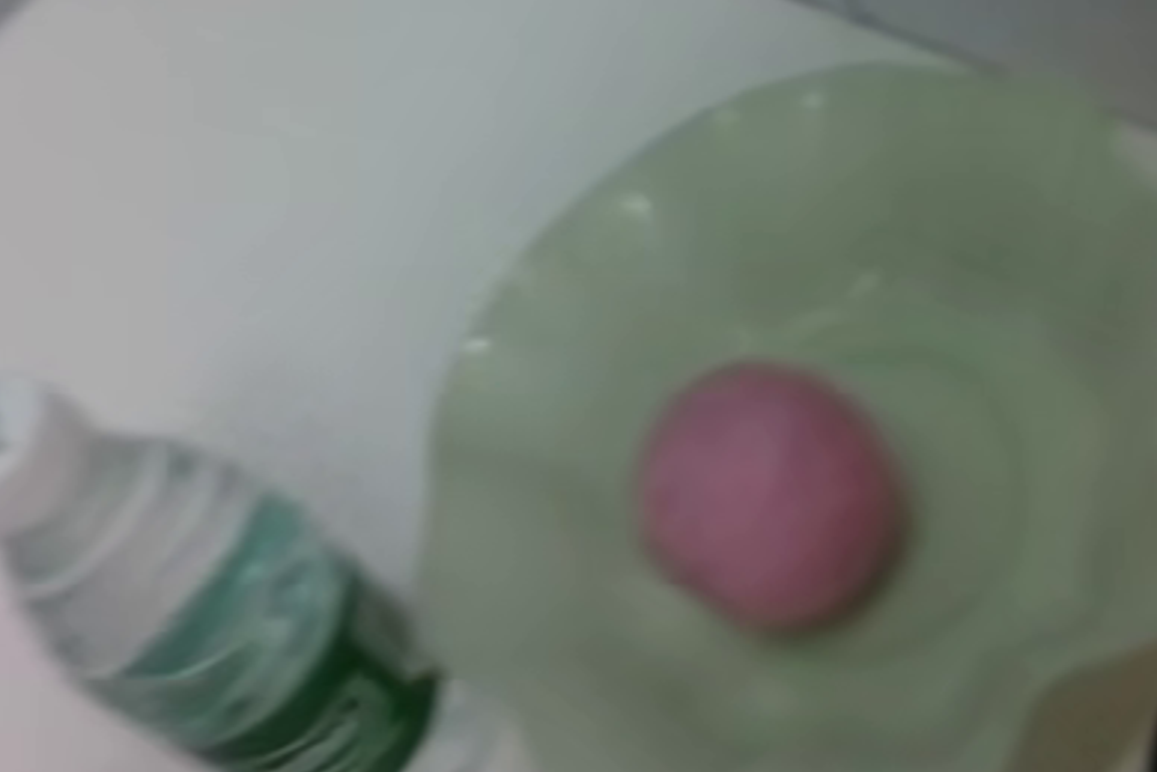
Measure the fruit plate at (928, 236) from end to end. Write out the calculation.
Actual size ≈ 20.1 cm
Opposite edges: (517, 722), (1152, 195)
Size in the image = √((1152 − 517)² + (722 − 195)²) = 825 px
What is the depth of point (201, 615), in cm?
40.2
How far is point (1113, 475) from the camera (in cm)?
45.6
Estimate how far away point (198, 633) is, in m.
0.403
